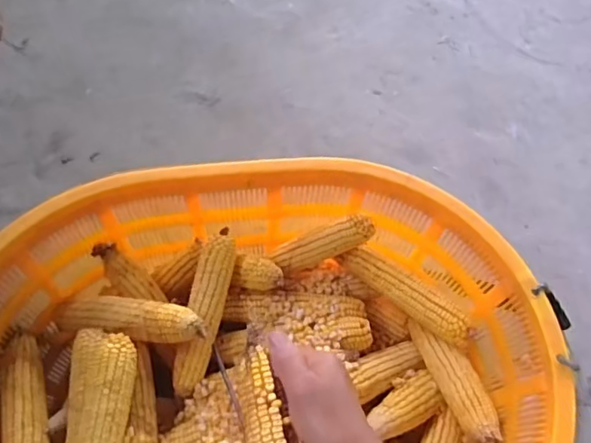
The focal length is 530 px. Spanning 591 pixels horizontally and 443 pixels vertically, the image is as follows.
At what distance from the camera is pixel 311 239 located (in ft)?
2.290

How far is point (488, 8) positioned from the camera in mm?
1374

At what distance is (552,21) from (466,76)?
1.063ft

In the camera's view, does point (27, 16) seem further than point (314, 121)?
Yes

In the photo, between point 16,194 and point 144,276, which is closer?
point 144,276

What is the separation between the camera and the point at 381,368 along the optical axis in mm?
649

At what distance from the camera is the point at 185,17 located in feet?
4.182

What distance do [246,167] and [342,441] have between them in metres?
0.363

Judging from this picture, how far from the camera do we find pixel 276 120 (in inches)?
43.12

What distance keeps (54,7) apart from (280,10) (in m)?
0.543

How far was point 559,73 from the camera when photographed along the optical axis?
124.8cm

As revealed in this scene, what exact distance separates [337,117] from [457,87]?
0.308m

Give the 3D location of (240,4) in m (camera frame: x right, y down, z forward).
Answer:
(-0.137, -0.546, 1.311)

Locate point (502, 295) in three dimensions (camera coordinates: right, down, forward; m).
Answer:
(0.242, 0.087, 0.621)

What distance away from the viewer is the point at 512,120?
3.831 feet

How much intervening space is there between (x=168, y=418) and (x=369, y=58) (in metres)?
0.928

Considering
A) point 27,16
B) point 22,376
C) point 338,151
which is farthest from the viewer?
point 27,16

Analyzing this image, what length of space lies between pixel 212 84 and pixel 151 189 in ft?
1.923

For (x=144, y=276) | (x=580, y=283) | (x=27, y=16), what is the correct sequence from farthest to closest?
(x=27, y=16) > (x=580, y=283) > (x=144, y=276)

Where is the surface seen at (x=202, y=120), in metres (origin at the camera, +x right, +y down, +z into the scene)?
(-0.194, -0.211, 1.089)

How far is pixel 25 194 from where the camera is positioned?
999 mm

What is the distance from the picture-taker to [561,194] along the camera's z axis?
1059mm
